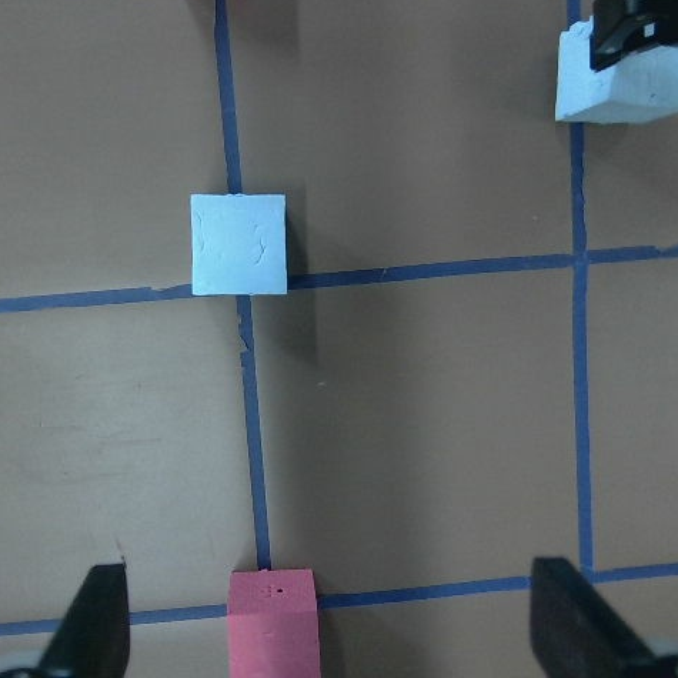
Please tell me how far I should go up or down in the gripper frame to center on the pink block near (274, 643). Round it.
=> down 17 centimetres
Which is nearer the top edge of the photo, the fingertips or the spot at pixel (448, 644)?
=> the fingertips
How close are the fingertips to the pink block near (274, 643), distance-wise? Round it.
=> 31 centimetres
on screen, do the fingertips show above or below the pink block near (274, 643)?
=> above
